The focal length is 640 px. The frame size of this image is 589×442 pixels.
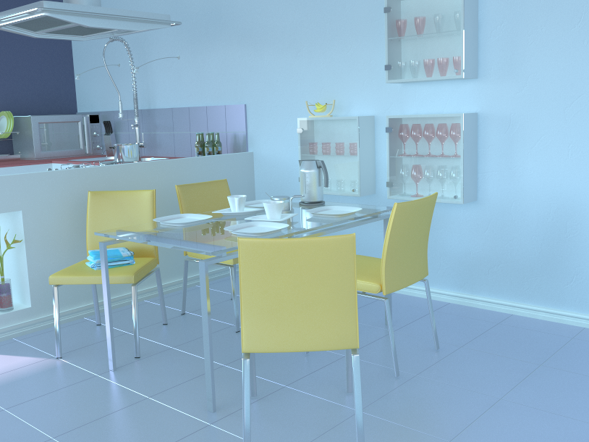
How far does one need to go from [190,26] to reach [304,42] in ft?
3.56

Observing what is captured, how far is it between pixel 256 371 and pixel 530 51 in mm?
1949

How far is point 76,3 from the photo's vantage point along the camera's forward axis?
3569 millimetres

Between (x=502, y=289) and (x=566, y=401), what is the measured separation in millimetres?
1047

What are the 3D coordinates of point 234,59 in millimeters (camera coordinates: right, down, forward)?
(-405, -1093, 4338)

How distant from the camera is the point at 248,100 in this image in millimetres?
4308

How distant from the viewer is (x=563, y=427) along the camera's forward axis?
83.4 inches

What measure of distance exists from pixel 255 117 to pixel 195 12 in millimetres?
927

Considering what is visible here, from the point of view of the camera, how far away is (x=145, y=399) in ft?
8.03

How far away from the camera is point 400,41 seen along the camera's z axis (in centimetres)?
330

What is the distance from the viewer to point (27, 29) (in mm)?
3682

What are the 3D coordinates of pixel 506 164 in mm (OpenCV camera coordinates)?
(1059, -283, 3185)

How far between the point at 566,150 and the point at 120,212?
7.12 feet

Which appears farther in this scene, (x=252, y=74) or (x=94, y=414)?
(x=252, y=74)

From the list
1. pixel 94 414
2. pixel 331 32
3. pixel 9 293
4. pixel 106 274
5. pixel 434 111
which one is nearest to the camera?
pixel 94 414

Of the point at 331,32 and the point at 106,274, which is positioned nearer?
the point at 106,274

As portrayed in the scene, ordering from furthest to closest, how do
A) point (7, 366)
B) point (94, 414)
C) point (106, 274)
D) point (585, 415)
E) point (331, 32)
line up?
point (331, 32)
point (7, 366)
point (106, 274)
point (94, 414)
point (585, 415)

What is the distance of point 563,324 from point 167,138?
313 centimetres

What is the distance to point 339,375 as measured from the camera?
260 cm

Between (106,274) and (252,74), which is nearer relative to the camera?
(106,274)

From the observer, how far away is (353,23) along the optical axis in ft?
12.0

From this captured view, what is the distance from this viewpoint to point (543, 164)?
10.1 ft

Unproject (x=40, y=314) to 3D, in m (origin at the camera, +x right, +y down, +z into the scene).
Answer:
(-1.30, 0.48, 3.30)
